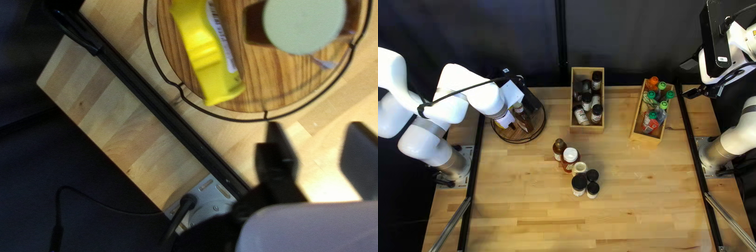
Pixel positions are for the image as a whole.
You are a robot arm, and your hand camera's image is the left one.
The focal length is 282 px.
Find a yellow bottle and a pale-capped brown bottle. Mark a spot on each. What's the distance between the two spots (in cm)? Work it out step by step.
Yellow bottle: at (204, 43), depth ≈ 27.7 cm
Pale-capped brown bottle: at (304, 14), depth ≈ 12.8 cm
Gap across the image ≈ 5.3 cm
Depth gap = 27.7 − 12.8 = 14.9 cm
Straight-line distance = √(gap across the image² + depth gap²) = √(5.3² + 14.9²) = 15.8 cm
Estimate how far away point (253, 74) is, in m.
0.344
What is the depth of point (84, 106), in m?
0.463
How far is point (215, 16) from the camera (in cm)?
28.1
